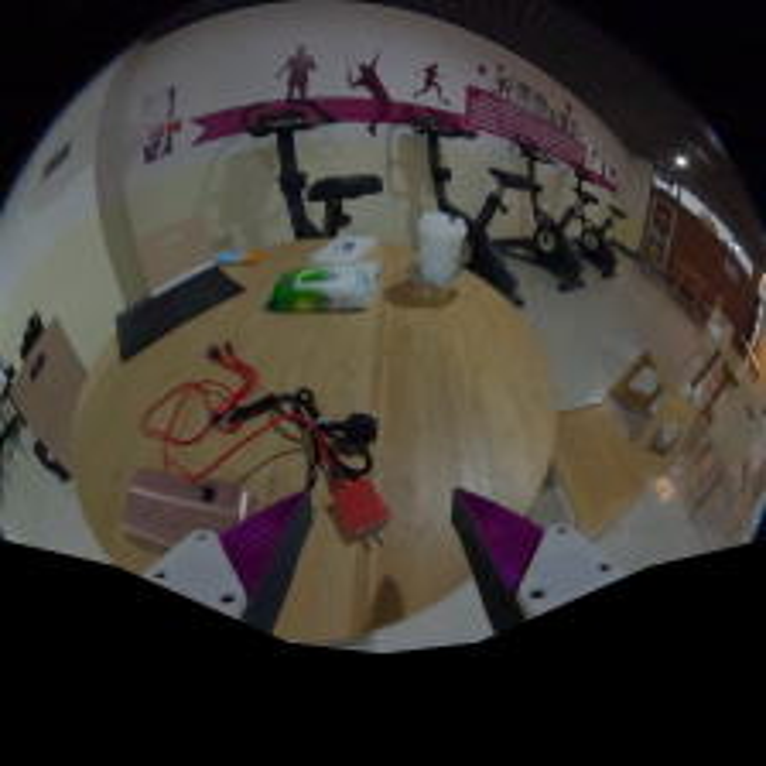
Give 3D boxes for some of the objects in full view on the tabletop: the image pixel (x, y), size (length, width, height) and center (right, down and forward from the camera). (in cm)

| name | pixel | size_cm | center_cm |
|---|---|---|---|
| red charger | [360, 507] | [6.6, 4.2, 2.1] | [-2.5, 11.5, 27.0] |

